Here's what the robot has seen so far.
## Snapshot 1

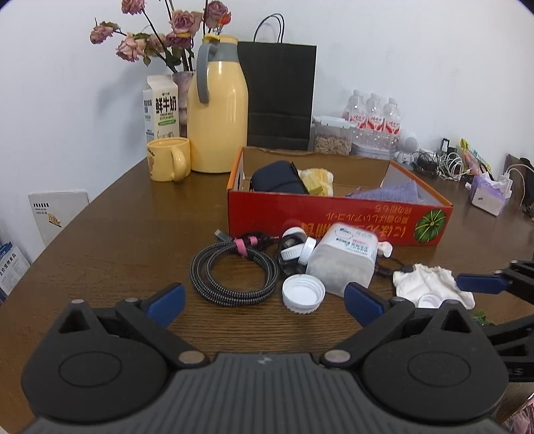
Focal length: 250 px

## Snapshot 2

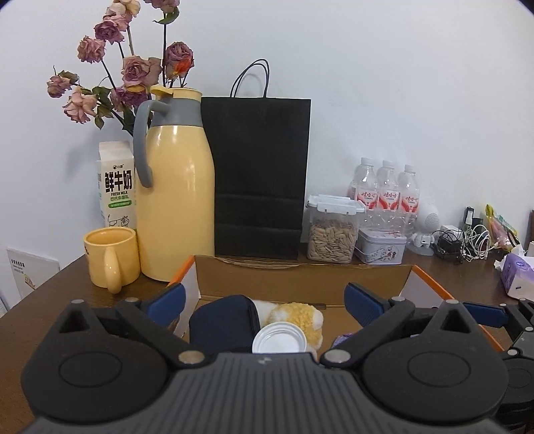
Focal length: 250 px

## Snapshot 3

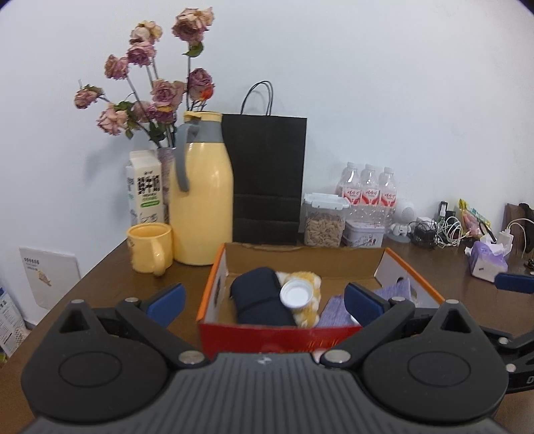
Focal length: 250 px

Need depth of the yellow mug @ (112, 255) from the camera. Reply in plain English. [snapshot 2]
Close to 0.31 metres.
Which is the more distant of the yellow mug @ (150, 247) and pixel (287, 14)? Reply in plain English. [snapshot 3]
pixel (287, 14)
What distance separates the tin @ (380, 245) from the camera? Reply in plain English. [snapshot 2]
Roughly 0.49 metres from the viewpoint.
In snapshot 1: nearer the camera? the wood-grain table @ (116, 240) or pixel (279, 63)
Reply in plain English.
The wood-grain table @ (116, 240) is the nearer one.
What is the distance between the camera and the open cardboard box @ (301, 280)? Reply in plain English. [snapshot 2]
Roughly 0.33 metres from the viewpoint.
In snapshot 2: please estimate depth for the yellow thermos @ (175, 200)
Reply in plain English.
Looks like 0.35 metres.
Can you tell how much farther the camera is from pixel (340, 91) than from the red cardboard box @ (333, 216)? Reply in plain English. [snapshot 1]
Roughly 0.38 metres farther from the camera.
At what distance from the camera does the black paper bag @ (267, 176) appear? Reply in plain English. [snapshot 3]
About 0.61 metres from the camera.
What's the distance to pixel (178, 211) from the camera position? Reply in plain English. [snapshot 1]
0.38 metres or so.
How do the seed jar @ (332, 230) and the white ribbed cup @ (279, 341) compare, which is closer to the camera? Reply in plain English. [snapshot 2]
The closer one is the white ribbed cup.
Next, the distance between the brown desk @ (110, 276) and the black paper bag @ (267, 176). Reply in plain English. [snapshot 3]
It's about 0.43 metres.
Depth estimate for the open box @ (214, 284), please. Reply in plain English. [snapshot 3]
0.32 metres or so.
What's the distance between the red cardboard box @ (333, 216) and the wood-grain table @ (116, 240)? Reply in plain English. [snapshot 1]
Around 0.29 metres.
